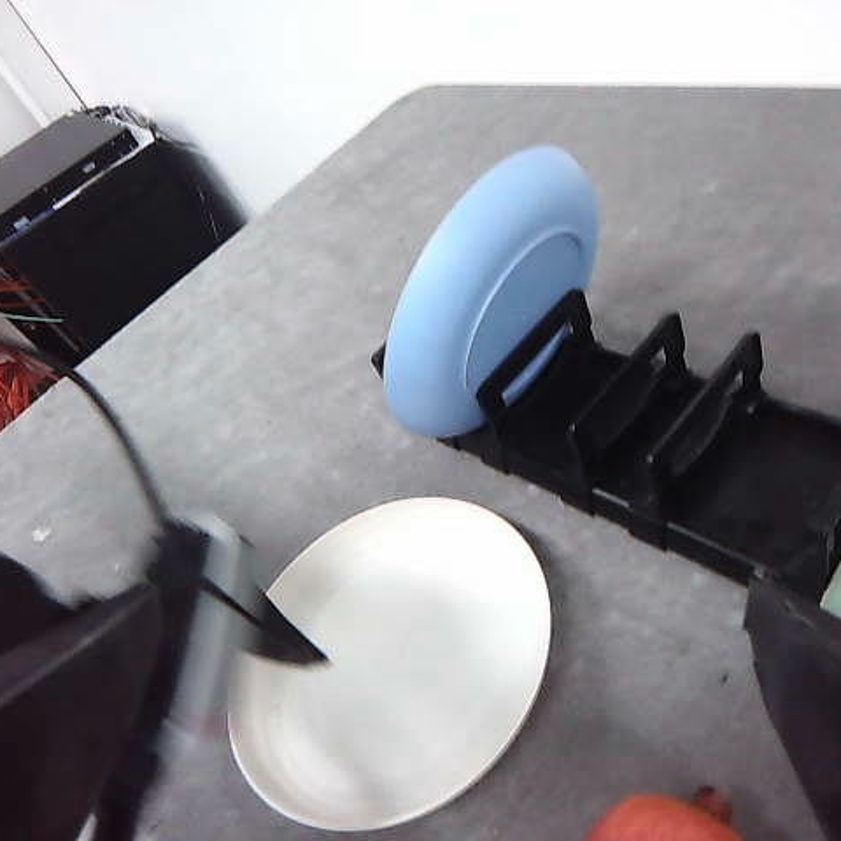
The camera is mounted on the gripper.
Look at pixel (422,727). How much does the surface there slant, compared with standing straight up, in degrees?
86°
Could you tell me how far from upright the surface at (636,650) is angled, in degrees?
90°
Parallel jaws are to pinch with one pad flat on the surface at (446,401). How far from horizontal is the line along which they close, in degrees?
19°
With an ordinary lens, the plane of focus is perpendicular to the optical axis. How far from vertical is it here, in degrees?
40°
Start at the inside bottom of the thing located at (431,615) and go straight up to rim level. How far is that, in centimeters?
2 cm
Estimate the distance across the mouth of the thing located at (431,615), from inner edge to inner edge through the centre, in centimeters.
19 cm
